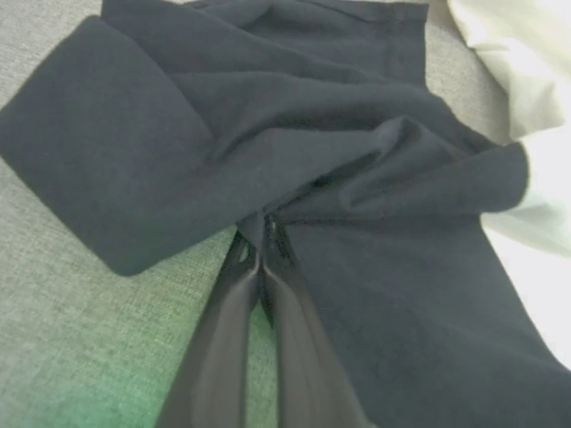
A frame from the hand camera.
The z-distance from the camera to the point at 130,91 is 4.2 inches.
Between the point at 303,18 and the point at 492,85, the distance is 4.5 inches.
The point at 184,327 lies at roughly 3.7 inches from the camera.
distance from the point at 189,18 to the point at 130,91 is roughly 2.0 inches
